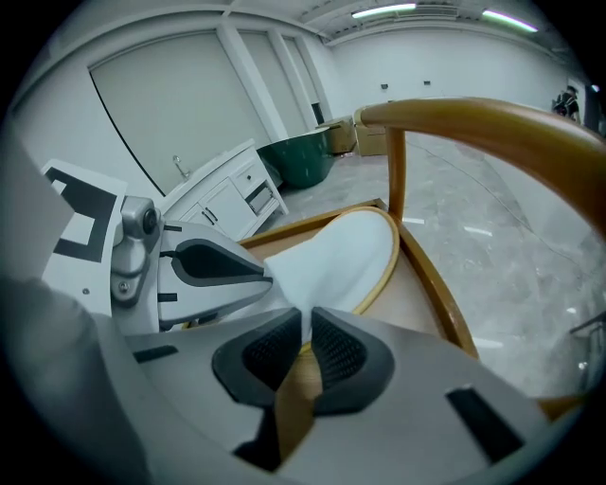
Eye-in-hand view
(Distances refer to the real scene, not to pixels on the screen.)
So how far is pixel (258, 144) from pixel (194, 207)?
137.9 cm
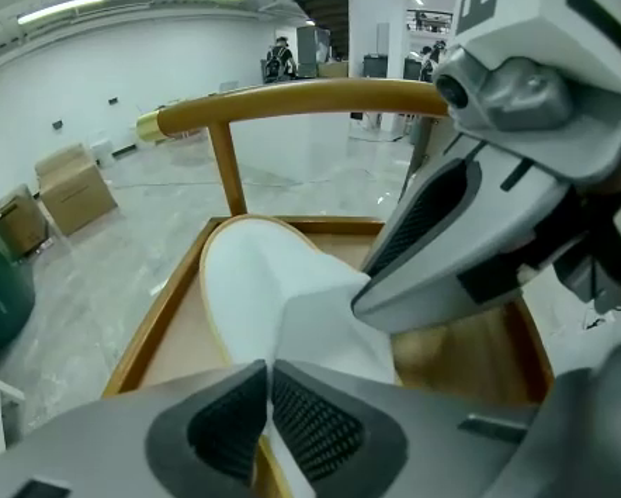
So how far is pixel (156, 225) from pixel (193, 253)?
143.5 cm
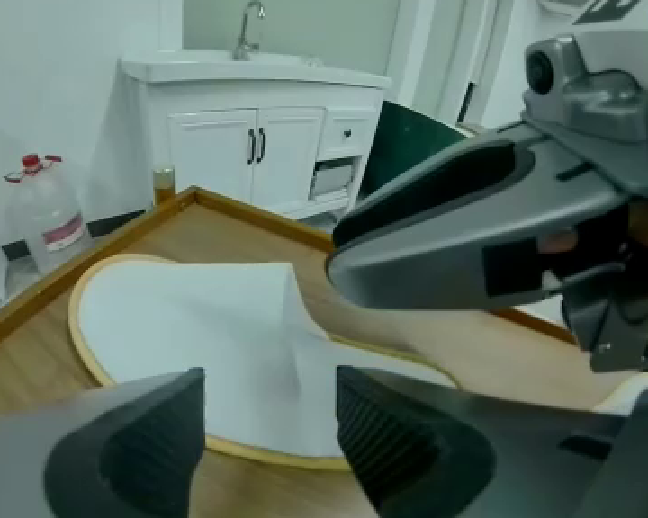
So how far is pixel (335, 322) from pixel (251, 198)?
84.6 cm
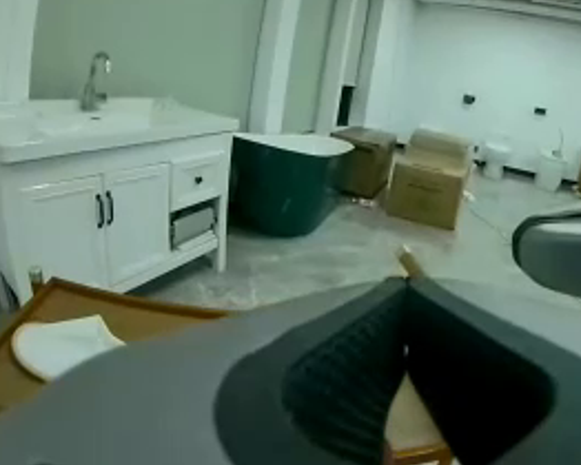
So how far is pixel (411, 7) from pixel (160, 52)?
369.8 cm
